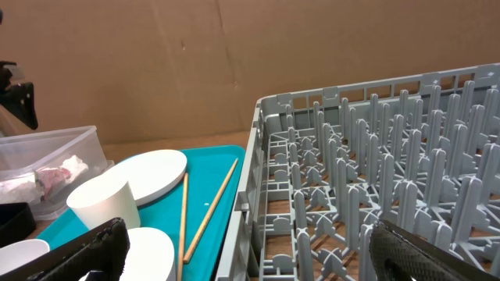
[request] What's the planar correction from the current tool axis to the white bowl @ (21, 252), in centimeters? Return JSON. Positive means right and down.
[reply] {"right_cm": -29.7, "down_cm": 20.0}
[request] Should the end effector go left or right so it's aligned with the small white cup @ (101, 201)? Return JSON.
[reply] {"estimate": "left"}
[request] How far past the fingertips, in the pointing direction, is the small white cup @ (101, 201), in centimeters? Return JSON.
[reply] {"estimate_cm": 17.9}
